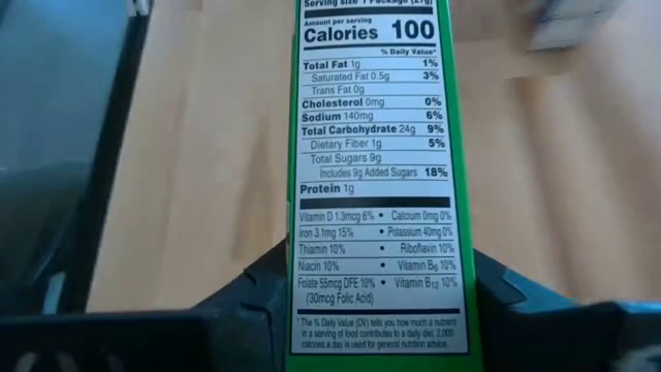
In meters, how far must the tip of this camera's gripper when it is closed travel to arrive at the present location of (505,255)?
0.135

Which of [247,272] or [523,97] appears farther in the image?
[523,97]

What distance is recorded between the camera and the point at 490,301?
2.60 inches

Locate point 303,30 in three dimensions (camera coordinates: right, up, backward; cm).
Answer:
(-0.9, 4.2, -9.1)

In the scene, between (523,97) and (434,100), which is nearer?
(434,100)

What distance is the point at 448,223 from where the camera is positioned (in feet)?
0.243

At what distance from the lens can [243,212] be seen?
23.3 centimetres

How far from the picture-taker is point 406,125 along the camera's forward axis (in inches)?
3.19

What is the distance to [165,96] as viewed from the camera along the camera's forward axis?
27.5 cm

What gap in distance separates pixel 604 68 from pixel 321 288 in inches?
10.93

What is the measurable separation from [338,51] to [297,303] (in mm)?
64

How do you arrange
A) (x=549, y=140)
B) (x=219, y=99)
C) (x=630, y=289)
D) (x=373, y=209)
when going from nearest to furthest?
(x=373, y=209), (x=630, y=289), (x=549, y=140), (x=219, y=99)

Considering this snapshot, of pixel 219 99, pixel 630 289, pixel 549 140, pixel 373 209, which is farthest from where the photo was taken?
pixel 219 99

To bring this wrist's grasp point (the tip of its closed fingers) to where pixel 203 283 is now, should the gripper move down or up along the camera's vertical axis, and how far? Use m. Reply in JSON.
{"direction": "down", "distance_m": 0.045}

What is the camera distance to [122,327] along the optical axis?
36mm

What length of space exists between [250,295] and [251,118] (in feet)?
0.698

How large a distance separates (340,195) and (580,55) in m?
0.263

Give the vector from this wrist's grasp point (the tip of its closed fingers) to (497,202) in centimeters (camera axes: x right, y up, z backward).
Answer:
(9.3, 0.8, -10.6)

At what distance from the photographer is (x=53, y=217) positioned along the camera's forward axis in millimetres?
248

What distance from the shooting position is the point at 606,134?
0.725ft

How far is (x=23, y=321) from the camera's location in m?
0.036

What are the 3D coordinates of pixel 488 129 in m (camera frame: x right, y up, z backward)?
(0.106, 0.039, -0.232)

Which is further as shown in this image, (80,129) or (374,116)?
(80,129)

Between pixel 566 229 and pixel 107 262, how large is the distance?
30.4 centimetres

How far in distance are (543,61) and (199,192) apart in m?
0.270

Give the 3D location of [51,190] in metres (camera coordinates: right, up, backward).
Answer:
(-0.221, -0.003, -0.256)

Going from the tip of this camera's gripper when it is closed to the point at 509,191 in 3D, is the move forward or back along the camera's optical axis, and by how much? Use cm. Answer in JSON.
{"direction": "forward", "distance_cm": 10.7}
